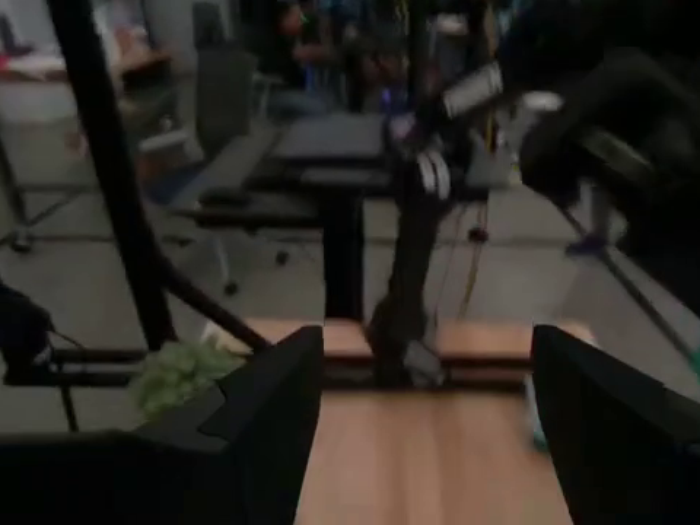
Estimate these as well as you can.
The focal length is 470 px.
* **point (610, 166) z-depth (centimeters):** 18.2
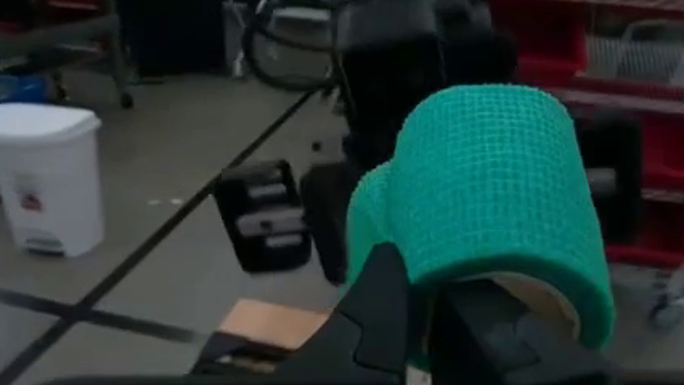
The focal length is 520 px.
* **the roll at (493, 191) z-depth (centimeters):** 9.0
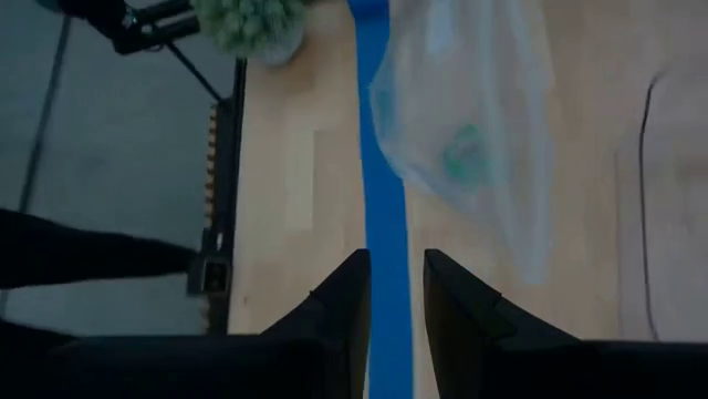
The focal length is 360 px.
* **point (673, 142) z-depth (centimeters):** 35.6
